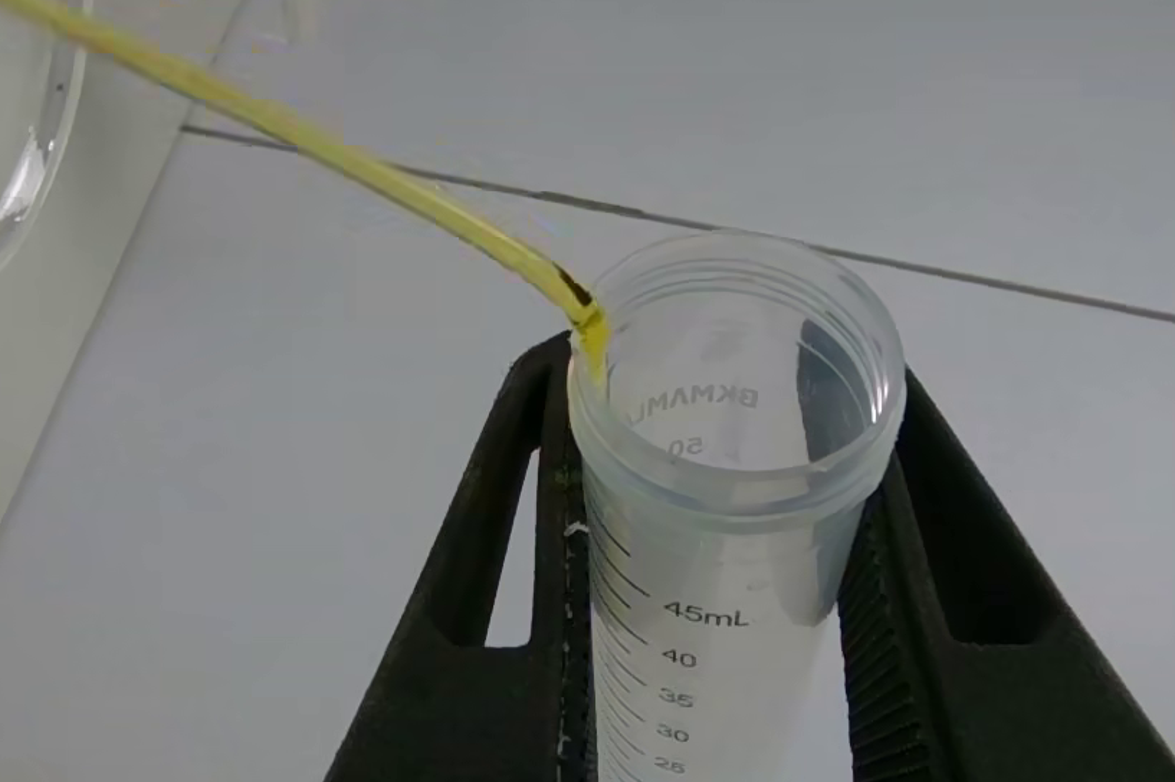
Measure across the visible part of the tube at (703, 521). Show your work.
Actual size ≈ 3.9 cm
Endpoints: (590, 521), (859, 521)
Apparent size = 859 - 590 = 269 px
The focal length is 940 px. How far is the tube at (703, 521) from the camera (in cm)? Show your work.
Depth = focal length · actual size / apparent size = 940 · 3.9 / 269 = 13.6 cm
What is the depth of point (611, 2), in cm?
45.8
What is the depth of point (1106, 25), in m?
0.50
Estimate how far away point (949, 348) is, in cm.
39.4
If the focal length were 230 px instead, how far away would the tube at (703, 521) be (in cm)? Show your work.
Depth = focal length · actual size / apparent size = 230 · 3.9 / 269 = 3.3 cm
